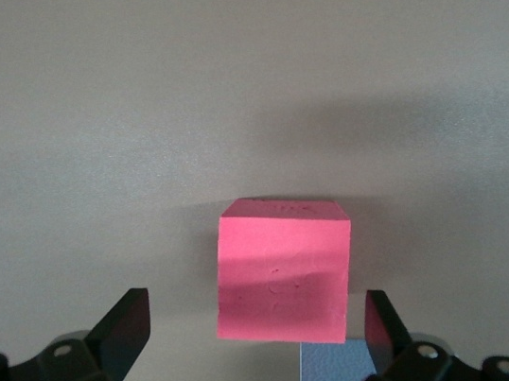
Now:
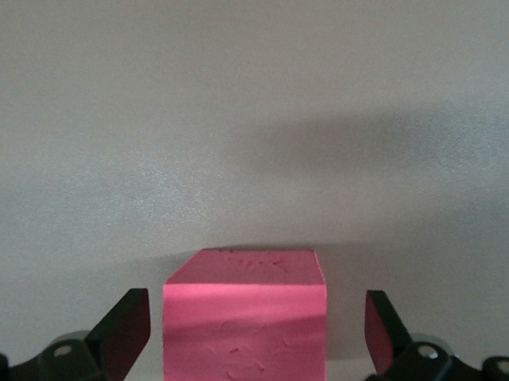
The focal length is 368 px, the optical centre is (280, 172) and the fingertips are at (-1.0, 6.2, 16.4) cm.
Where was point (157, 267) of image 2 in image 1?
[200, 212]
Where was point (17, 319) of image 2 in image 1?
[80, 253]
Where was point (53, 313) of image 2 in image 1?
[110, 250]
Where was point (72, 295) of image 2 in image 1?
[126, 234]
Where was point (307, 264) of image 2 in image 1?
[331, 209]
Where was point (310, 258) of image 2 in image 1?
[333, 206]
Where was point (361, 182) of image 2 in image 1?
[374, 149]
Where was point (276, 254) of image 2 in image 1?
[303, 203]
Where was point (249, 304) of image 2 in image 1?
[288, 235]
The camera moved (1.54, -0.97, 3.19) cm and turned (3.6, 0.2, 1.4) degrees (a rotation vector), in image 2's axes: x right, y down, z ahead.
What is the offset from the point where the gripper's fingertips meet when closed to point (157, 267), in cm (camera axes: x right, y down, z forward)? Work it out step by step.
In image 1: (200, 212)
Lens distortion: small
Without the rotation = (200, 212) rotated by (-3.6, -0.2, -1.4) degrees = (199, 238)
Shift in x = 199 - 157 = 42 px
Pixels from centre = 199 - 280 = -81 px
Depth = (focal length · move right - pixels from centre · move ahead) / shift = (368 · 1.54 - (-81) · 3.19) / 42 = (566.72 - (-258.39)) / 42 = 825.11 / 42 = 19.6 cm
Right of the camera = (x - centre x) · depth / focal length = (157 - 280) · 19.6 / 368 = -6.6 cm
Down from the camera = (y - centre y) · depth / focal length = (267 - 172) · 19.6 / 368 = 5.1 cm
From the fingertips = (right, down, depth) - fingertips = (-6.6, 5.1, 19.6) - (-1.0, 6.2, 16.4) = (-5.6, -1.1, 3.2) cm
Between the fingers? no
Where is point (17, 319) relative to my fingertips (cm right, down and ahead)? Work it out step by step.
In image 1: (80, 253)
Lens distortion: small
Without the rotation = (80, 253) rotated by (-3.6, -0.2, -1.4) degrees = (77, 283)
Shift in x = 77 - 17 = 60 px
Pixels from centre = 77 - 280 = -203 px
Depth = (focal length · move right - pixels from centre · move ahead) / shift = (368 · 1.54 - (-203) · 3.19) / 60 = (566.72 - (-647.57)) / 60 = 1214.29 / 60 = 20.2 cm
Right of the camera ≈ -14.6 cm
Down from the camera ≈ 8.2 cm
From the fingertips = (right, down, depth) - fingertips = (-14.6, 8.2, 20.2) - (-1.0, 6.2, 16.4) = (-13.6, 2.0, 3.8) cm
Between the fingers? no
